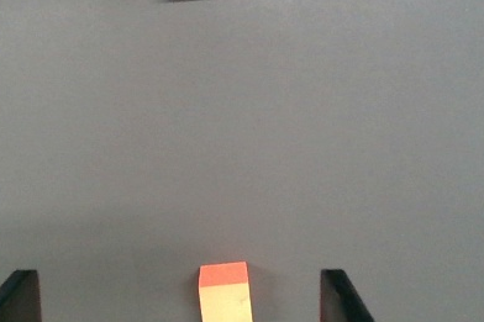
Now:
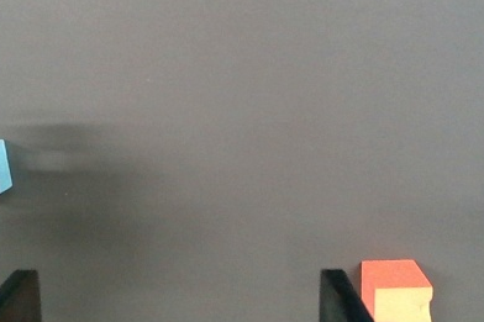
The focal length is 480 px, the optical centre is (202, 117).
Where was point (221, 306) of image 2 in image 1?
[81, 316]
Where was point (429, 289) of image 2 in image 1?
[245, 284]
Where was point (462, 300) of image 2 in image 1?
[294, 296]
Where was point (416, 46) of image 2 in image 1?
[223, 72]
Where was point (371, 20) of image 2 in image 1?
[182, 52]
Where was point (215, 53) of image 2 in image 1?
[53, 88]
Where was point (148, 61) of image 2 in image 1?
out of view
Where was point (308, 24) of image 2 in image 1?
[129, 58]
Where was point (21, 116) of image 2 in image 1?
out of view
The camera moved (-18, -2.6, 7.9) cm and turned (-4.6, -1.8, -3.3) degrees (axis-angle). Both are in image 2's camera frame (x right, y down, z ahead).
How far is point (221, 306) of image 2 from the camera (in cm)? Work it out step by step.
In image 1: (81, 316)
Lens distortion: small
With the camera's turn undone = (81, 316) rotated by (4.6, 1.8, 3.3) degrees = (90, 264)
Parallax in x = 90 - 221 = -131 px
Pixels from centre = 90 - 202 = -112 px
Depth = (focal length * move right - pixels from centre * move ahead) / parallax = (480 * (-18) - (-112) * 7.9) / (-131) = (-8640 - (-884.8)) / (-131) = -7755.2 / (-131) = 59.2 cm
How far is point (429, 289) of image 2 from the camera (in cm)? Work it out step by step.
In image 1: (245, 284)
Lens distortion: small
With the camera's turn undone = (245, 284) rotated by (4.6, 1.8, 3.3) degrees = (251, 245)
Parallax in x = 251 - 429 = -178 px
Pixels from centre = 251 - 202 = 49 px
Depth = (focal length * move right - pixels from centre * move ahead) / parallax = (480 * (-18) - 49 * 7.9) / (-178) = (-8640 - 387.1) / (-178) = -9027.1 / (-178) = 50.7 cm
